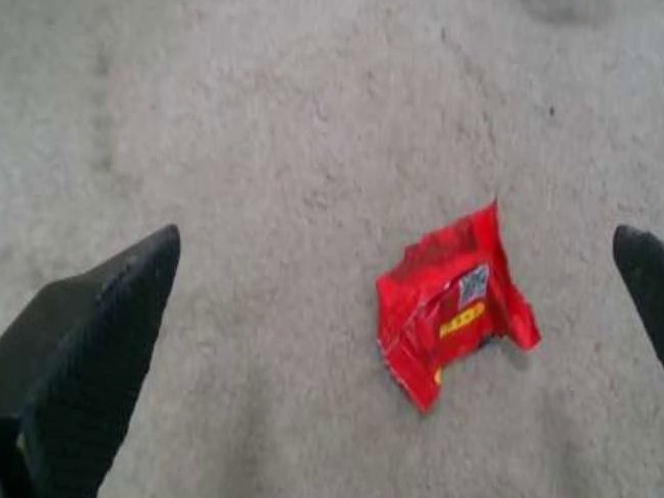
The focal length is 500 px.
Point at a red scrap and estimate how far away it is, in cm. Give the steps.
Position in the image: (454, 308)
Opposite edges: (380, 347), (512, 278)
Size in the image = √((512 − 380)² + (347 − 278)²) = 149 px
Real size ≈ 5.7 cm
Depth = focal length × real size / size in the image = 500 × 5.7 / 149 = 19.1 cm
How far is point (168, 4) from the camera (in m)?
0.223
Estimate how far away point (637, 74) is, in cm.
27.7
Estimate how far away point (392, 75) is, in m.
0.238
